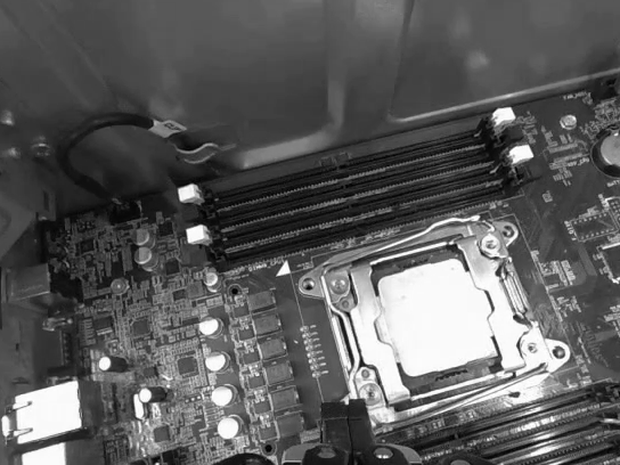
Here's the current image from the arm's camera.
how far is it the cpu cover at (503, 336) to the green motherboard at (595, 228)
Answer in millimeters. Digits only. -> 71
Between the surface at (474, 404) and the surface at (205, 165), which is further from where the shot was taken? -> surface at (205, 165)
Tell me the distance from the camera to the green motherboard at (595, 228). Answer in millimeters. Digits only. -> 204
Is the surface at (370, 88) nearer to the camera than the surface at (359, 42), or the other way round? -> surface at (359, 42)
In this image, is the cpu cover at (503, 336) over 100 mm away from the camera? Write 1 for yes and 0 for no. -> 1
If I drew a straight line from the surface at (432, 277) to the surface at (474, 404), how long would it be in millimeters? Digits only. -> 54
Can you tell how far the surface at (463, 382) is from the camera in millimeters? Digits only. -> 180
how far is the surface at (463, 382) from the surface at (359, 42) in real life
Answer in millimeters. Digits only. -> 137
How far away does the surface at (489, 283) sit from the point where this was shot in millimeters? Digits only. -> 191
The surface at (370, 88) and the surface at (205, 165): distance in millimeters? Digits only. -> 82
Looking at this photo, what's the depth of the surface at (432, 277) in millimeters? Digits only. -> 190
